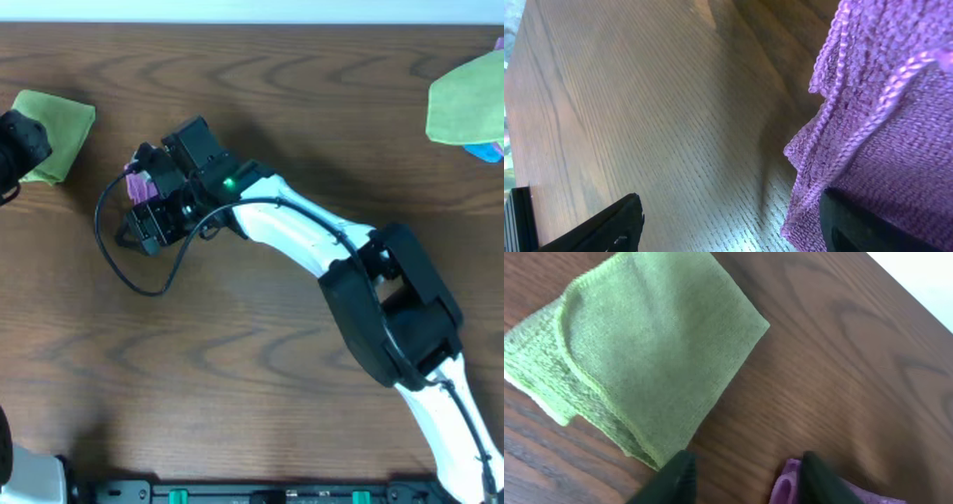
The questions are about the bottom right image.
Measured against the claw, the folded lime-green cloth at (x=635, y=345) lies left.
The axial distance from the jaws to the folded lime-green cloth at (x=635, y=345) is 10 cm.
